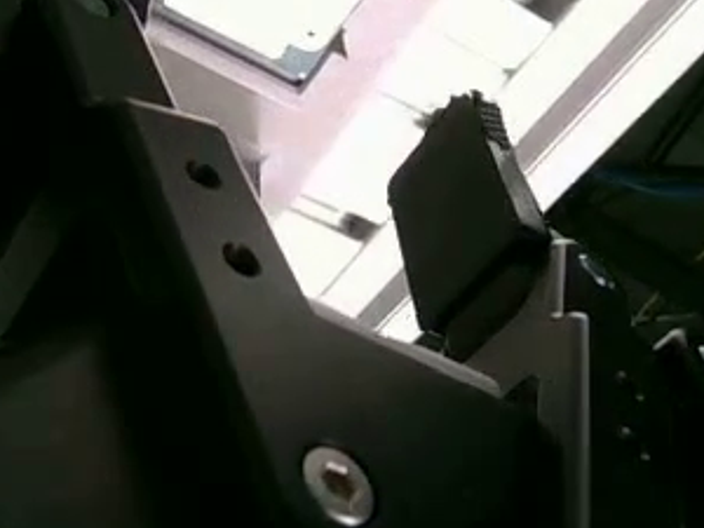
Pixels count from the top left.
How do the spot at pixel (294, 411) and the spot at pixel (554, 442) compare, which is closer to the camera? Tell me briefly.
Pretty sure it's the spot at pixel (294, 411).

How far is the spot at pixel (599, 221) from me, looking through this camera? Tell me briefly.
That's 53.0 in.

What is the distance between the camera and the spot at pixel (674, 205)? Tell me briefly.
The depth is 53.0 in.

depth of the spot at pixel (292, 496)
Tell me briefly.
It's 2.6 in away.

